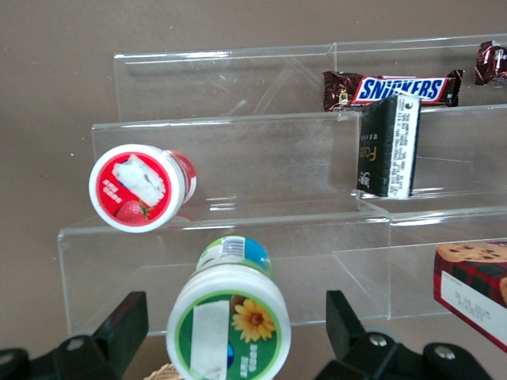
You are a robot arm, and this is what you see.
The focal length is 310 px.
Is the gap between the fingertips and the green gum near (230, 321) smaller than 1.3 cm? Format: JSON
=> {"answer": false}
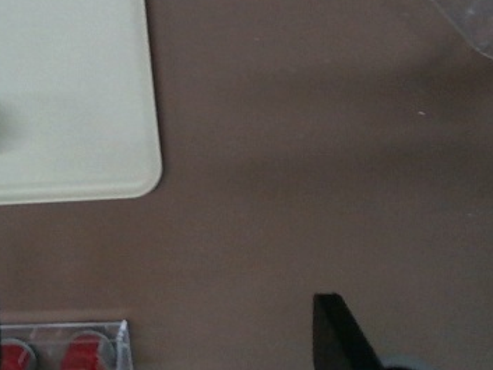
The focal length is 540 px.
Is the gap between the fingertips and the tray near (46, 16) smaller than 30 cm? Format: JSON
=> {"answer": false}
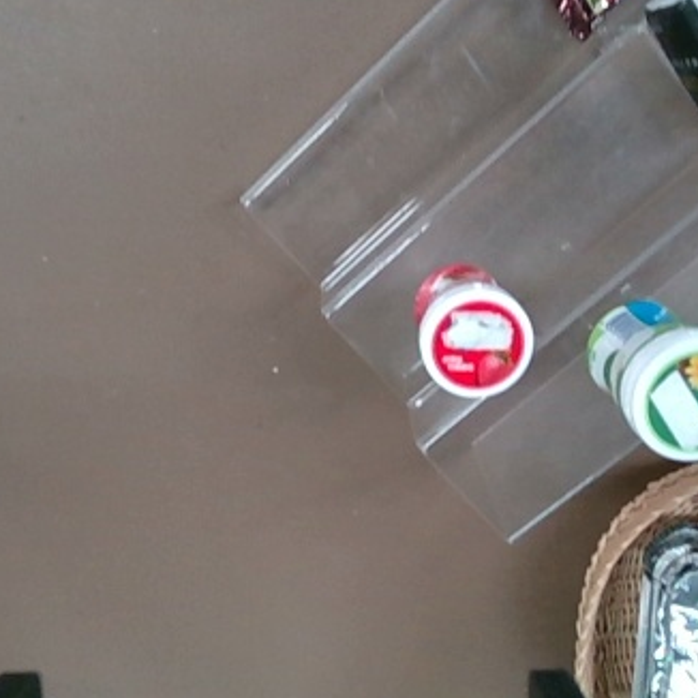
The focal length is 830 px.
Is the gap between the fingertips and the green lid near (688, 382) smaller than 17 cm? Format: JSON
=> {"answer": false}
